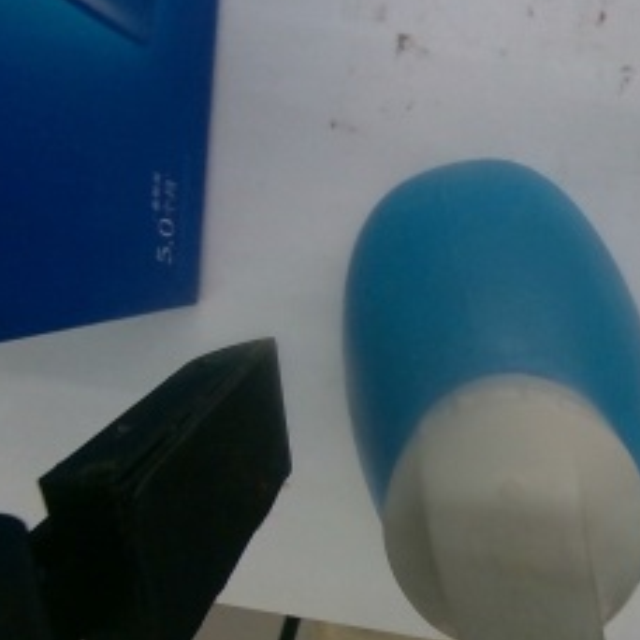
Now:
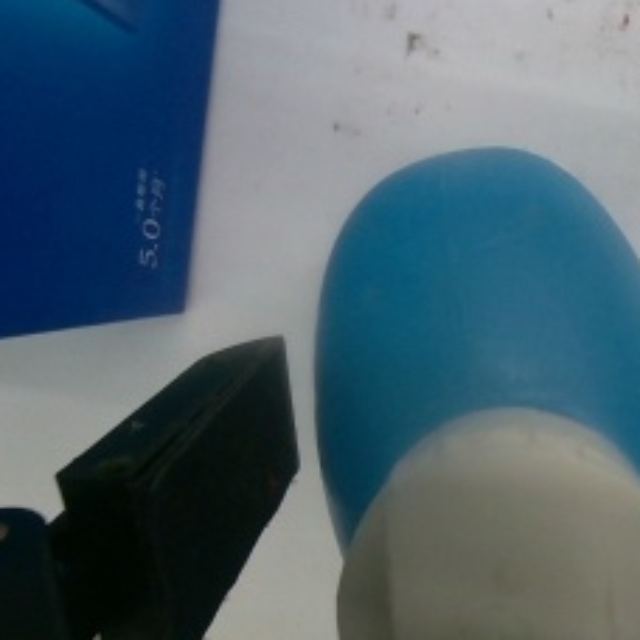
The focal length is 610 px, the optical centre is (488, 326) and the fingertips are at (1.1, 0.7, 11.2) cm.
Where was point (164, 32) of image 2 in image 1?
[171, 45]
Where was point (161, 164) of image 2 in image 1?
[173, 166]
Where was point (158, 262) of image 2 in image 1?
[174, 258]
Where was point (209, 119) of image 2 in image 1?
[211, 119]
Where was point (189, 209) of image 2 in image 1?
[198, 206]
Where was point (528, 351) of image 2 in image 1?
[520, 329]
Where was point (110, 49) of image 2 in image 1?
[122, 61]
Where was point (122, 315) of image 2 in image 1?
[142, 309]
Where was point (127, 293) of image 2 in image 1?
[145, 288]
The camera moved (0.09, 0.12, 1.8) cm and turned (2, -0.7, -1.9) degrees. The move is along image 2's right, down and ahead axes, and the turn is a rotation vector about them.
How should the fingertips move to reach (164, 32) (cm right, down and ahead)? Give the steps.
Match in image 1: (171, 45)
Lens distortion: small
Without the rotation = (171, 45) rotated by (-2, 0.7, 1.9) degrees = (194, 62)
Disparity in x = 194 - 164 = 30 px
Pixels from centre = 194 - 488 = -294 px
Depth = (focal length · move right - pixels from centre · move ahead) / disparity = (610 · 0.09 - (-294) · 1.8) / 30 = (54.9 - (-529.2)) / 30 = 584.1 / 30 = 19.5 cm
Right of the camera ≈ -10.5 cm
Down from the camera ≈ -9.5 cm
Offset = (right, down, depth) - fingertips = (-10.5, -9.5, 19.5) - (1.1, 0.7, 11.2) = (-11.6, -10.2, 8.3) cm
Between the fingers? no
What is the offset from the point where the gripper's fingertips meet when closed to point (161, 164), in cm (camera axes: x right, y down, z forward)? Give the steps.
Match in image 1: (173, 166)
Lens distortion: small
Without the rotation = (173, 166) rotated by (-2, 0.7, 1.9) degrees = (190, 179)
Disparity in x = 190 - 161 = 29 px
Pixels from centre = 190 - 488 = -298 px
Depth = (focal length · move right - pixels from centre · move ahead) / disparity = (610 · 0.09 - (-298) · 1.8) / 29 = (54.9 - (-536.4)) / 29 = 591.3 / 29 = 20.4 cm
Right of the camera ≈ -11.1 cm
Down from the camera ≈ -5.5 cm
Offset = (right, down, depth) - fingertips = (-11.1, -5.5, 20.4) - (1.1, 0.7, 11.2) = (-12.2, -6.2, 9.2) cm
Between the fingers? no
